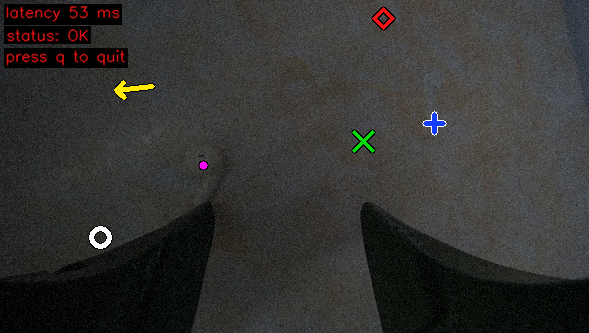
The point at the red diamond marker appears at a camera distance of 16.0 centimetres.
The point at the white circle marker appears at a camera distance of 14.3 centimetres.
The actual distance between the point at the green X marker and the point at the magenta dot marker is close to 8.6 centimetres.
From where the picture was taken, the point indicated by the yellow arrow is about 13.6 centimetres away.
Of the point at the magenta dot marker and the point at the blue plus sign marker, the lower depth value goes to the point at the magenta dot marker.
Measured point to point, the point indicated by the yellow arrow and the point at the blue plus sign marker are 16.8 centimetres apart.
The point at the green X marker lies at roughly 16.7 centimetres from the camera.
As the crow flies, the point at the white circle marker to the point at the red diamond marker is 18.2 centimetres.
